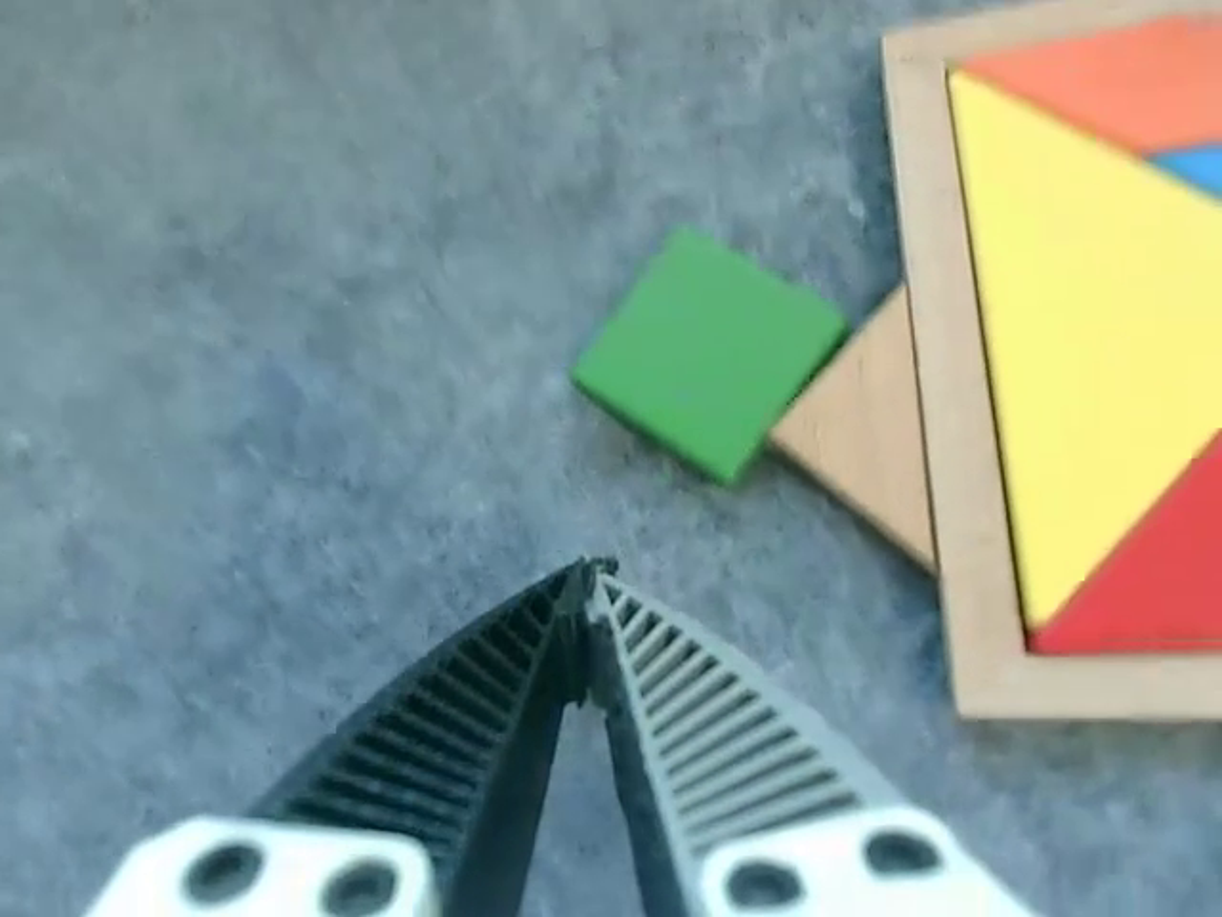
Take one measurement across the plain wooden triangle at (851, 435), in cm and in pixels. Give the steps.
Physical size ≈ 2.4 cm
Endpoints: (772, 444), (920, 428)
Size in pixels = √((920 - 772)² + (444 - 428)²) = 149 px
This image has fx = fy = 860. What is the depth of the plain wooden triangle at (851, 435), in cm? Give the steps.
Distance from the camera = focal length · physical size / size in pixels = 860 · 2.4 / 149 = 13.9 cm
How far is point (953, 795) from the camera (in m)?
0.134
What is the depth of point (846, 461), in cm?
14.2
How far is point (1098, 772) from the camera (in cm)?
12.9
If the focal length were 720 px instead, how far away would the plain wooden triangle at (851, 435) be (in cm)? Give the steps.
Distance from the camera = focal length · physical size / size in pixels = 720 · 2.4 / 149 = 11.6 cm
